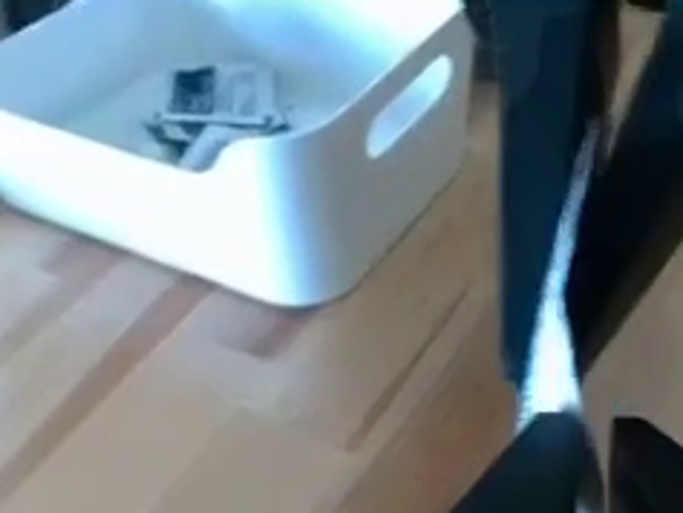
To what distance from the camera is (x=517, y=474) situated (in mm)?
86

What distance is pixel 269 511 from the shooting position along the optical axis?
291 mm

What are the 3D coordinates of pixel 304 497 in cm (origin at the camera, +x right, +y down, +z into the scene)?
(-1.1, 7.4, 29.3)

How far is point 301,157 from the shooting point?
309 mm

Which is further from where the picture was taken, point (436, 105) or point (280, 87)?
point (280, 87)

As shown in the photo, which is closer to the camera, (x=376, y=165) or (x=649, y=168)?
(x=649, y=168)

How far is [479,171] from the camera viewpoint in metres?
0.41

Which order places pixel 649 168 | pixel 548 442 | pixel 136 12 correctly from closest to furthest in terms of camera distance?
pixel 548 442 < pixel 649 168 < pixel 136 12

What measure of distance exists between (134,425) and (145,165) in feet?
0.29

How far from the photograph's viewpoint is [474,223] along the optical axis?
0.39 m

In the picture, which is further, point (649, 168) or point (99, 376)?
point (99, 376)

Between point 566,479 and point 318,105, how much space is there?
0.38 m

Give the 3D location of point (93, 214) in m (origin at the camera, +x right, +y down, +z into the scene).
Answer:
(-0.093, -0.016, 0.388)

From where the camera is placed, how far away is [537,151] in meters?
0.12

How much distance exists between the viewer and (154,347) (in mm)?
354

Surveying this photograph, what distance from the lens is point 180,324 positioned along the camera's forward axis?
0.36 m

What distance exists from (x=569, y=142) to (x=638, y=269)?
20 millimetres

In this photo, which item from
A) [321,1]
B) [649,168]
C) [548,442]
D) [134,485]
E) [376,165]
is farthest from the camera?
[321,1]

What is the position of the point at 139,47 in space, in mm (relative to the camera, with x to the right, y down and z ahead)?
(-93, -100, 479)

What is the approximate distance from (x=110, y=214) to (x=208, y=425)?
10.2 cm

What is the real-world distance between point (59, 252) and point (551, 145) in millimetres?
313

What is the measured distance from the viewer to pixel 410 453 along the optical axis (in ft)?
0.98

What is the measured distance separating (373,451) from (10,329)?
151 millimetres
